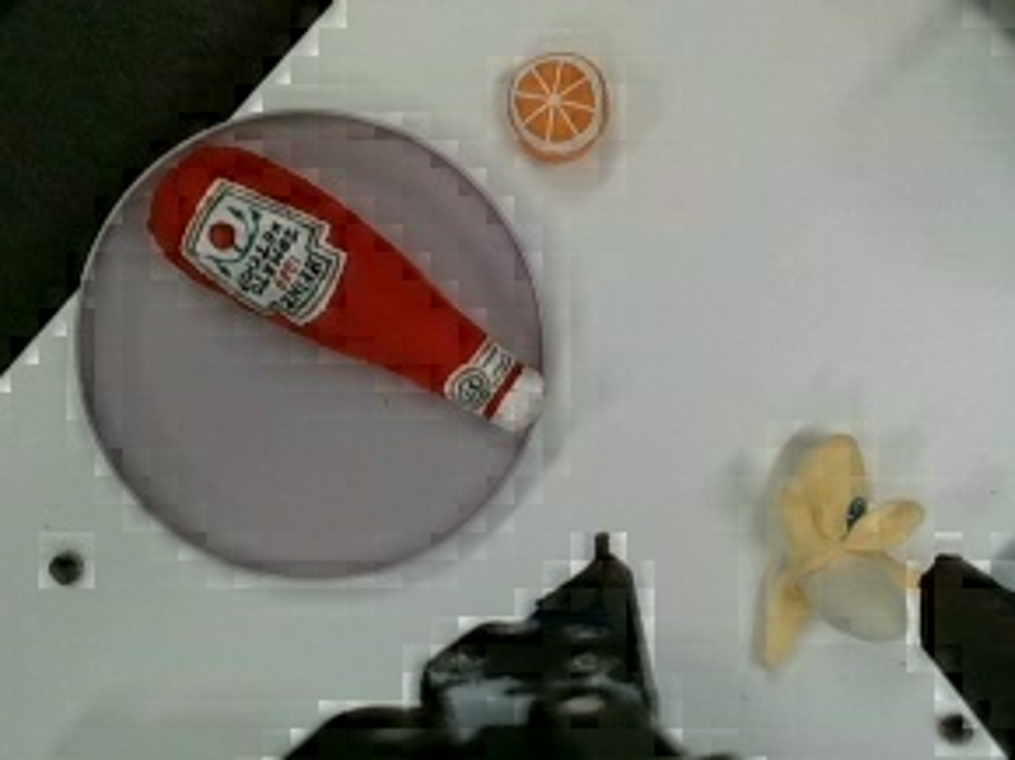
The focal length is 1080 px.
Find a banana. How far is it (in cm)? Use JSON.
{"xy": [827, 541], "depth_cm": 59.9}
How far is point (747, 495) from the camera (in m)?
0.61
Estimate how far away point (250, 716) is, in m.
0.60
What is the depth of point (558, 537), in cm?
60.4
